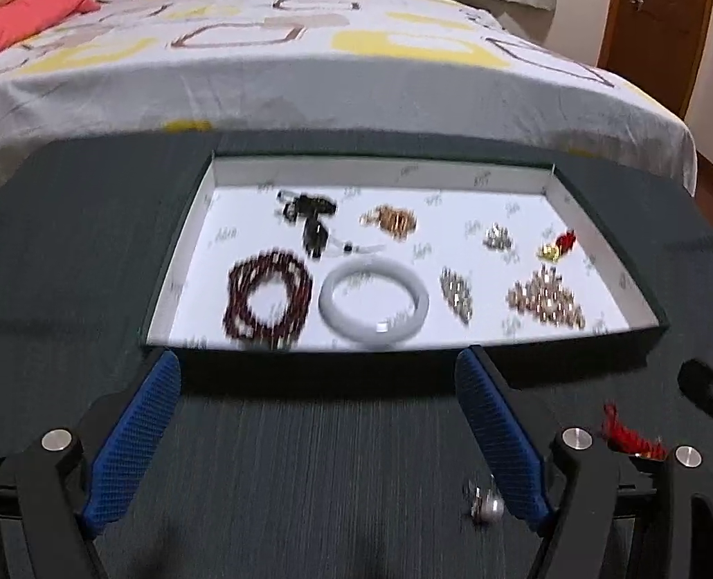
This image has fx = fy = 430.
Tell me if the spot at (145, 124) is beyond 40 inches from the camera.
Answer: Nope.
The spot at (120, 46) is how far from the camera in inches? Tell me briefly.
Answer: Maybe 23.1 inches.
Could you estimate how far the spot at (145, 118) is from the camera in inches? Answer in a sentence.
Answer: I'd say 19.8 inches.
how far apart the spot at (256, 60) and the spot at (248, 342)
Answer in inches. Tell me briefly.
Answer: Best guess: 16.2 inches.
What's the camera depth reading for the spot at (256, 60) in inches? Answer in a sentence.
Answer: It's 19.1 inches away.
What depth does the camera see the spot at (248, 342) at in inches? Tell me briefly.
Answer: Roughly 9.6 inches from the viewpoint.
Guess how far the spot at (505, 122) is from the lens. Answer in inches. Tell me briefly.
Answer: 20.8 inches, roughly.
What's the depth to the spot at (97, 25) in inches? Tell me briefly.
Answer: Looks like 31.6 inches.
